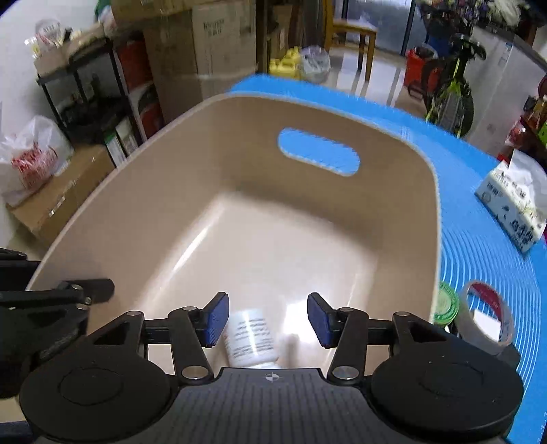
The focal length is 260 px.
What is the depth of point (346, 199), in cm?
24.4
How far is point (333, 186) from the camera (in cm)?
24.3
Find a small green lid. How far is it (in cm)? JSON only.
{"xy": [446, 302], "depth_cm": 20.0}
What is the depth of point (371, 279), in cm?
22.7
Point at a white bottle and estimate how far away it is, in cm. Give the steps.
Position in the image: (249, 337)
Edge pixels: (224, 342), (272, 335)
Size in the image = √((272 - 224)² + (342 - 335)²) = 49 px
Physical size ≈ 3.5 cm
Distance from the camera = focal length × physical size / size in the image = 260 × 3.5 / 49 = 18.6 cm
